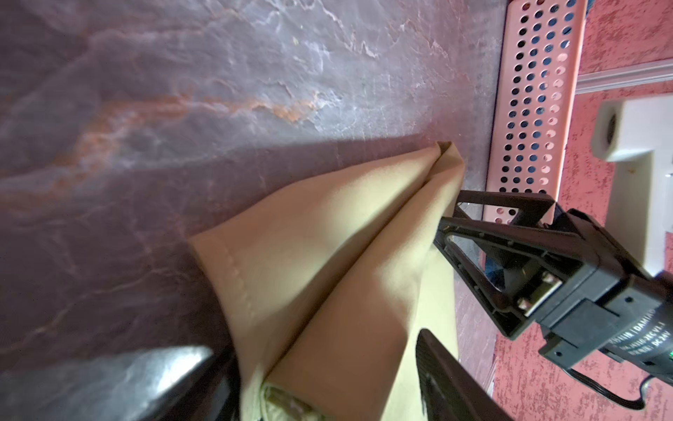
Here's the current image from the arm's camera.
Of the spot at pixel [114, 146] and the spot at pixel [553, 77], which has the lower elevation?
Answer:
Of the spot at pixel [114, 146] and the spot at pixel [553, 77], the spot at pixel [114, 146] is lower.
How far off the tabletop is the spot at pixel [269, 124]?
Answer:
The spot at pixel [269, 124] is 0.000 m above the tabletop.
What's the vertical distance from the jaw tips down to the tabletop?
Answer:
To bring its tips level with the tabletop, the hand must descend 0.028 m.
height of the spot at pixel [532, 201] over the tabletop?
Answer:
Relative to the tabletop, the height of the spot at pixel [532, 201] is 0.071 m.
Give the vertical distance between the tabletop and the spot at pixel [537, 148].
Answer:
Relative to the tabletop, the height of the spot at pixel [537, 148] is 0.057 m.
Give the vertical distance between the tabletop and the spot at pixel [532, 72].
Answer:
Relative to the tabletop, the height of the spot at pixel [532, 72] is 0.041 m.
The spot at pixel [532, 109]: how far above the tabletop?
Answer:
The spot at pixel [532, 109] is 0.046 m above the tabletop.
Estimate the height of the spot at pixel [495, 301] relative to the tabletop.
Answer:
The spot at pixel [495, 301] is 0.064 m above the tabletop.
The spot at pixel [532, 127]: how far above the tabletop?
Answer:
Measured up from the tabletop, the spot at pixel [532, 127] is at 0.049 m.
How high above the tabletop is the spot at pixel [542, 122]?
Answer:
Relative to the tabletop, the height of the spot at pixel [542, 122] is 0.059 m.
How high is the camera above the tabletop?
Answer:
The lens's height over the tabletop is 0.087 m.
